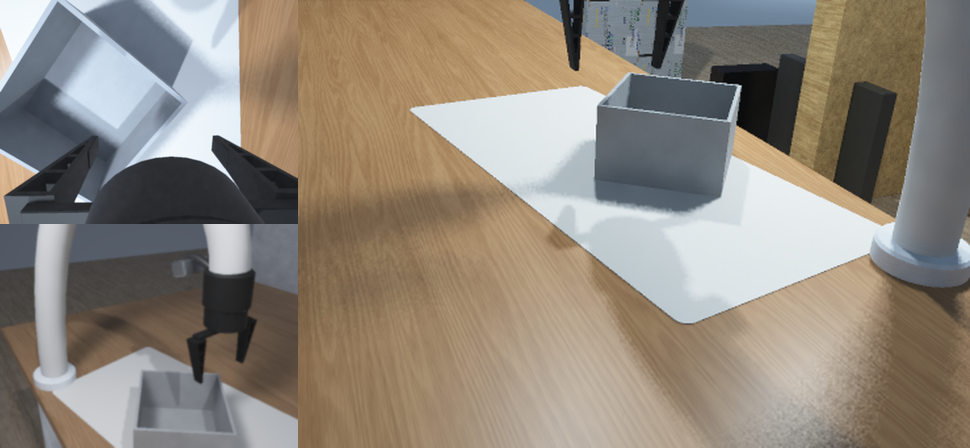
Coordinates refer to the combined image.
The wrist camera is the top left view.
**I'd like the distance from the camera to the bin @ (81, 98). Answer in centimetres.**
roughly 26.3 centimetres

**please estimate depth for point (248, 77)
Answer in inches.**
roughly 10.7 inches

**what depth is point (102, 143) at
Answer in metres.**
roughly 0.284 metres

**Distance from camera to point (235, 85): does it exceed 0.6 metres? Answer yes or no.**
no

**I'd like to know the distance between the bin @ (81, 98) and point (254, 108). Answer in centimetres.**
roughly 24.9 centimetres

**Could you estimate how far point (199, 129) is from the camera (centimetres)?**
roughly 29.0 centimetres

